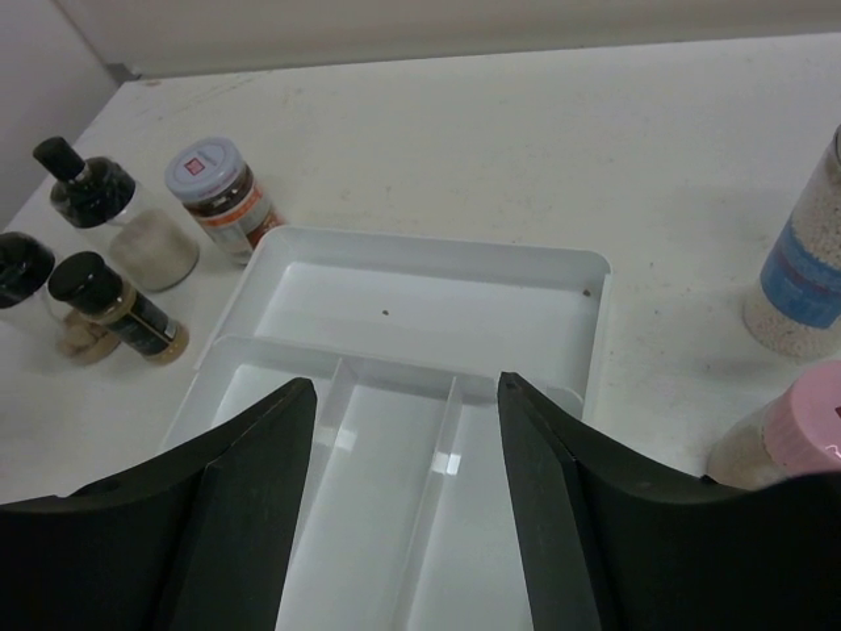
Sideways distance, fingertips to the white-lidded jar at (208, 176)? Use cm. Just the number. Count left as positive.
15.6
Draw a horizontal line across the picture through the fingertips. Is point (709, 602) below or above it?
Below.
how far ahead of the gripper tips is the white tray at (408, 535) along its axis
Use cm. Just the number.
1.9
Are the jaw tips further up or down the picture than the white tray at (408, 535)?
Up.
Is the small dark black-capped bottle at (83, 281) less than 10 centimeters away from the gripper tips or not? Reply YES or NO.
NO.
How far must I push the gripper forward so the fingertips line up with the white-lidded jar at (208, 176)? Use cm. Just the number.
25.3
